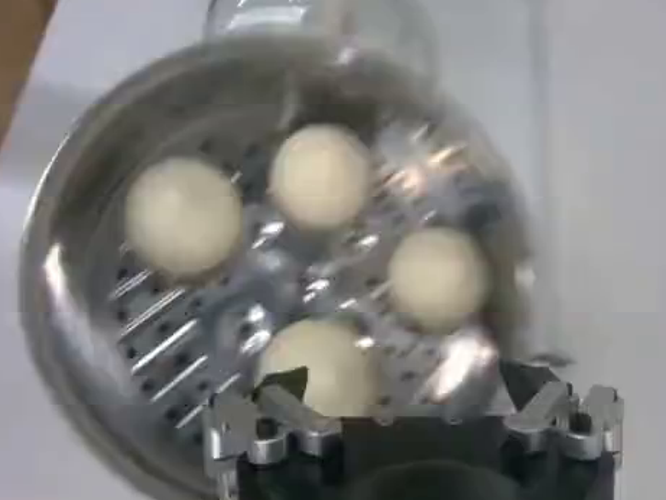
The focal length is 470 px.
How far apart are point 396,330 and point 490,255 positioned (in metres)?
0.088

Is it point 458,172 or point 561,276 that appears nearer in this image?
point 458,172

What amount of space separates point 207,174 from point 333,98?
0.111 metres

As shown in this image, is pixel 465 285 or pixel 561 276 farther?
pixel 561 276

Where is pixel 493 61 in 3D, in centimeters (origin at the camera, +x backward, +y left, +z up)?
(-65.0, -22.8, 26.7)

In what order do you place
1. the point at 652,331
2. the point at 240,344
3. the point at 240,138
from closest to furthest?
the point at 240,344, the point at 240,138, the point at 652,331

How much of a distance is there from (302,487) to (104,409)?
0.207m

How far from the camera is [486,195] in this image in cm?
32.9

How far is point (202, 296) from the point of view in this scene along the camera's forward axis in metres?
0.328

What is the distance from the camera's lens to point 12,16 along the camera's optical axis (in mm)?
1435

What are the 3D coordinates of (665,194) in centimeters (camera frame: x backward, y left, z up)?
(-47.3, -36.0, 6.1)

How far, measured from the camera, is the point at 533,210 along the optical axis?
577mm

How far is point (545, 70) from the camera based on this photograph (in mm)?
642

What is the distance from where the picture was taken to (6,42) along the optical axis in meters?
1.403

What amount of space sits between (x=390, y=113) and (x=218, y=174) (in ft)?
0.434

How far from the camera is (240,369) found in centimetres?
31.6

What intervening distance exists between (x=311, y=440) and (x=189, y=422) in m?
0.202

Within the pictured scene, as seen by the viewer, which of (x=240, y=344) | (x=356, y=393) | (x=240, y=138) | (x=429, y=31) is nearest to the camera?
(x=356, y=393)

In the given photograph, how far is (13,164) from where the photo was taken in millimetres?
499

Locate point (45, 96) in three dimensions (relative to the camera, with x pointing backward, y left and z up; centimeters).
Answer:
(-53.0, 29.9, 16.1)

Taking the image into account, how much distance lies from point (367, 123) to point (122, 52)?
350 millimetres

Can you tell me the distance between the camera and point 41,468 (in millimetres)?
410
